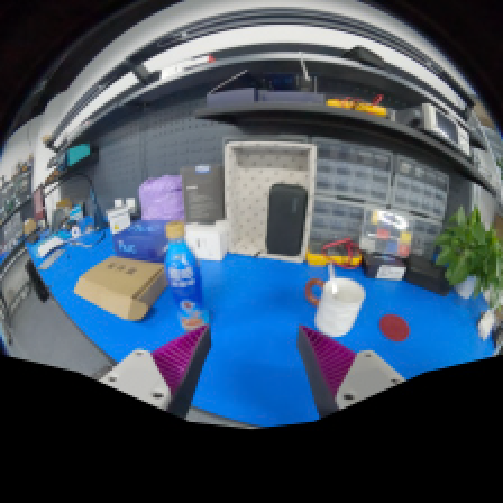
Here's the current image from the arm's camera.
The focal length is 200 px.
Prompt: Which side of the white cup would you tap to send it toward the middle of the picture, left or right?
Response: right

Prompt: If the cardboard box at [120, 286] were knocked straight sideways toward the farther of the photo's left and right edges, which edge would it head for, right or left?
Response: right

Prompt: Which way should the gripper drift, left or right, to steer clear of the white cup?
Response: left

Prompt: After mirroring the image top-to-bottom, which would appear higher, the white cup or the dark screen?
Response: the white cup

